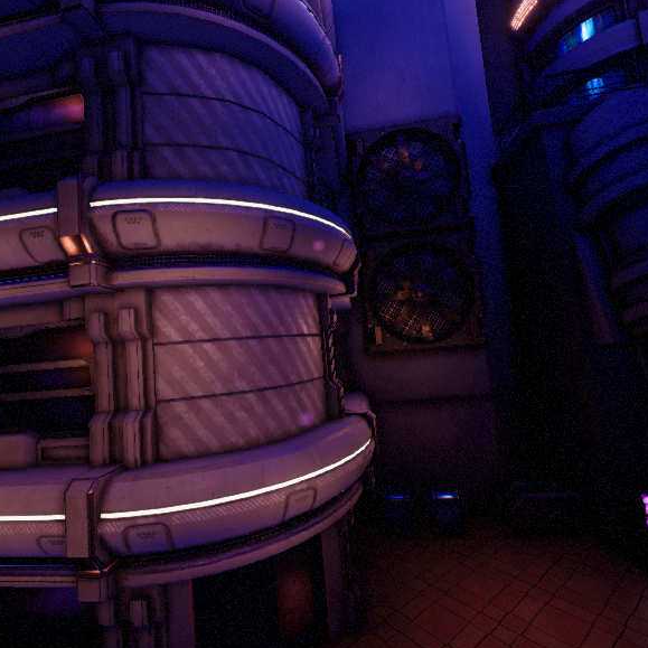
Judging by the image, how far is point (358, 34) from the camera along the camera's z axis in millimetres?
14586

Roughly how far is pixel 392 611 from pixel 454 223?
38.0 ft

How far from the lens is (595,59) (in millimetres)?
16914

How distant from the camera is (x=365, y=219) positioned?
13.1m

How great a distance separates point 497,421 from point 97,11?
15386mm

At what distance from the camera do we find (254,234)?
20.1 feet

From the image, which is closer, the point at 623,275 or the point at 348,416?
the point at 348,416

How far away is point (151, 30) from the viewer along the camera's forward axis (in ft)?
21.0

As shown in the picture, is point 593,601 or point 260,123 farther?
point 593,601

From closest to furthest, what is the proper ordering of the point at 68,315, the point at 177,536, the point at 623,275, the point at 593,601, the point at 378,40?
the point at 177,536 → the point at 68,315 → the point at 593,601 → the point at 623,275 → the point at 378,40

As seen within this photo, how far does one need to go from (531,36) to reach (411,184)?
15.4 m

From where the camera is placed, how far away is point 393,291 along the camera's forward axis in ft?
43.8

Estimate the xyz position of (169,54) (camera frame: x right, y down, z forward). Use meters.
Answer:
(-2.96, -5.17, 6.71)

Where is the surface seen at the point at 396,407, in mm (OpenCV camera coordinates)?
(2715, 3145, 13589)

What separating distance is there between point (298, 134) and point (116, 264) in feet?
17.6

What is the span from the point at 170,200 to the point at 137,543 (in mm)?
5169

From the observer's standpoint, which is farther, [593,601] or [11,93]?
[593,601]

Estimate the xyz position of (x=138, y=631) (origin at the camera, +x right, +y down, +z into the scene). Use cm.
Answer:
(-305, 504, 583)

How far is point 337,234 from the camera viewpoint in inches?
294

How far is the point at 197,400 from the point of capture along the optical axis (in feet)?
20.7

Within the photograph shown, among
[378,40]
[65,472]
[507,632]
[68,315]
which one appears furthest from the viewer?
[378,40]

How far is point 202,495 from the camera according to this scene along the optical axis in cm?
534

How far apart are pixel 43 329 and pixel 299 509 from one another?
5.93 m
